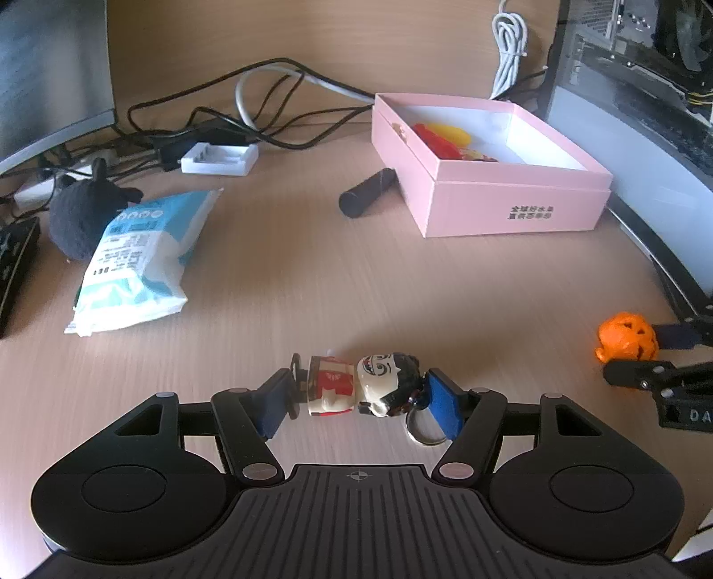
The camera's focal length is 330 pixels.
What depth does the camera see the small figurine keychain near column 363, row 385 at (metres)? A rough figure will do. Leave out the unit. 0.13
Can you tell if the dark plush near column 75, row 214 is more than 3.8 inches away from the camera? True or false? true
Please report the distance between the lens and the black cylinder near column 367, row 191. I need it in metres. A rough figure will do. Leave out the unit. 0.27
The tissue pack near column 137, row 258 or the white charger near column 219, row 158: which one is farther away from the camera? white charger
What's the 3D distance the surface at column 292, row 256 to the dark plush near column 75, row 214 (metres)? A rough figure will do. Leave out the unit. 0.18
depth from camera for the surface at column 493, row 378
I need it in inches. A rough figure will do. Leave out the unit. 7
